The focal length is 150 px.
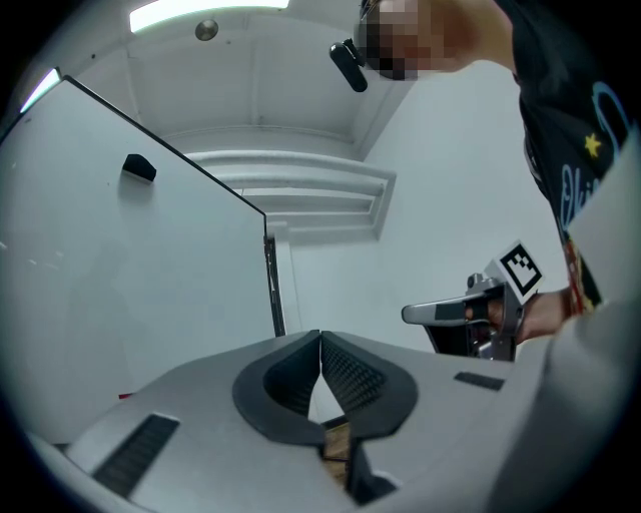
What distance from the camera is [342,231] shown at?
150.3cm

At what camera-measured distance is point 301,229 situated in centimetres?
138.6

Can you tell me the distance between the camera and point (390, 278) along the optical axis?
1427 mm

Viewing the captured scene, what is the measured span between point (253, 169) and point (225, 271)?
2.777ft

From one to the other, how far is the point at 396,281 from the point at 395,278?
1.20 inches

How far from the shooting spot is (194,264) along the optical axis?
17.49 inches

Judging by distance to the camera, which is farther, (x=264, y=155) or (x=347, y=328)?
(x=347, y=328)

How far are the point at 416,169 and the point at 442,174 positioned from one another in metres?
0.258

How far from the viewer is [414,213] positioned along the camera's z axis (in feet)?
3.622

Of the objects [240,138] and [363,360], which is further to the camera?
[240,138]

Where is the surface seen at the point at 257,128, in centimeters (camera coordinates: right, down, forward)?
(-83.8, -171.6, 157.9)

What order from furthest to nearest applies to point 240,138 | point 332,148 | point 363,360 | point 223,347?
point 332,148 > point 240,138 > point 223,347 > point 363,360

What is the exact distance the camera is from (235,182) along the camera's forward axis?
988 millimetres

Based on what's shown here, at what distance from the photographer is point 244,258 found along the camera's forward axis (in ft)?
2.311

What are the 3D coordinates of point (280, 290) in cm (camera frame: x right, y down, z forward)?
(-30.4, 25.9, 112.4)

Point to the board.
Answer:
(120,281)

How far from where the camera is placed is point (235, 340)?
0.519 metres

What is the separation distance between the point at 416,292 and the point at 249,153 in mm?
1607
